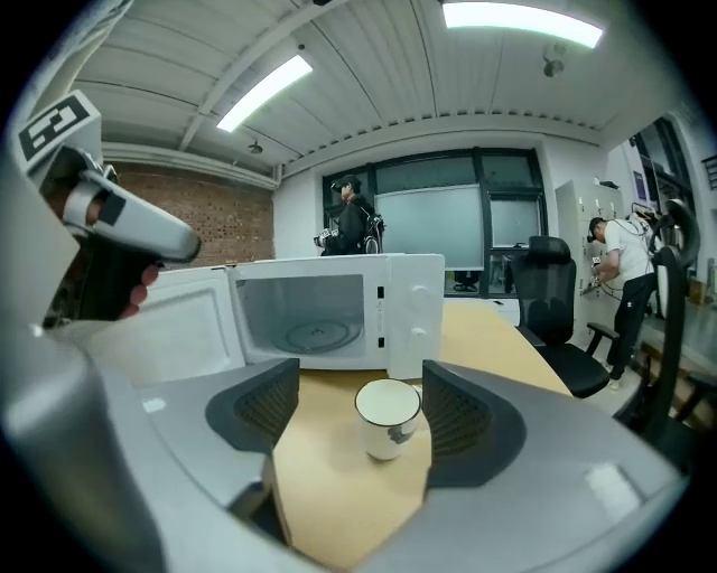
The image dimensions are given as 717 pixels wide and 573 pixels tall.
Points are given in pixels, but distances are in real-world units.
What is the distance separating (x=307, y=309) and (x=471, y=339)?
20.74 inches

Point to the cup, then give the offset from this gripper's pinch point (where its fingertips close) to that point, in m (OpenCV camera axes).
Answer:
(387, 415), offset (0.036, 0.086, 0.044)

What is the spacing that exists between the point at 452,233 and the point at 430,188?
74.5 centimetres

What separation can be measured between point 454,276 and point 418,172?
1.72m

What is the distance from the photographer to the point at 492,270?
6.646 feet

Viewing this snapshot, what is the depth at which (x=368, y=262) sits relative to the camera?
0.988ft

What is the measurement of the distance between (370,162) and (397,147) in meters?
0.60

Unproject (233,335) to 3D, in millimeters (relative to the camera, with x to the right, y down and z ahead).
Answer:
(-270, 111, 309)

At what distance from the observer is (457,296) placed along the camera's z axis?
234.3 centimetres

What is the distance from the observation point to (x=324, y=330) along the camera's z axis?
18.68 inches

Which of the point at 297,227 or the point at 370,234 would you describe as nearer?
the point at 370,234

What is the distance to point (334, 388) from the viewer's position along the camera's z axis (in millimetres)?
299

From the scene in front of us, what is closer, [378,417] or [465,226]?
[378,417]

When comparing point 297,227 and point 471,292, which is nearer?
point 471,292

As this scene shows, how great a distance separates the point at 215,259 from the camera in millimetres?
2263

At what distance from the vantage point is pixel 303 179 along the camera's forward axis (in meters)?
2.83

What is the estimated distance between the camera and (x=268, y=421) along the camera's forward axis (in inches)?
2.39

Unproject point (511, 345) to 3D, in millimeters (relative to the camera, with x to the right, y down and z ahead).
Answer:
(422, 171, 362)
